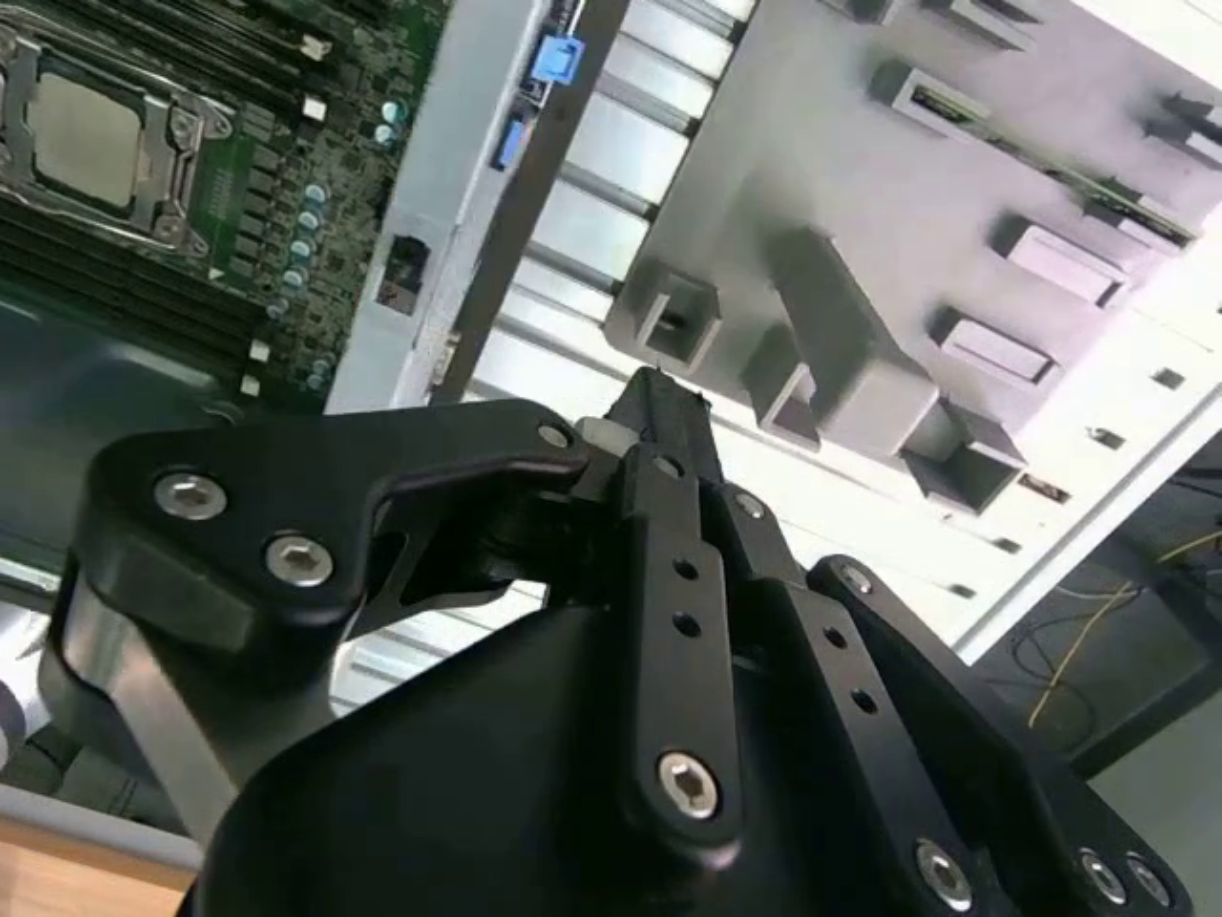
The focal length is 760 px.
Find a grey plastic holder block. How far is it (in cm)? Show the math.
Pixel: (778, 383)
Opposite edges: (762, 341), (801, 443)
Apparent span = √((801 − 762)² + (443 − 341)²) = 109 px
Real span ≈ 5.4 cm
Depth = focal length × real span / apparent span = 760 × 5.4 / 109 = 37.7 cm
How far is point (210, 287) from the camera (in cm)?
34.8
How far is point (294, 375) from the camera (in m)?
0.37
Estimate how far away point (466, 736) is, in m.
0.07
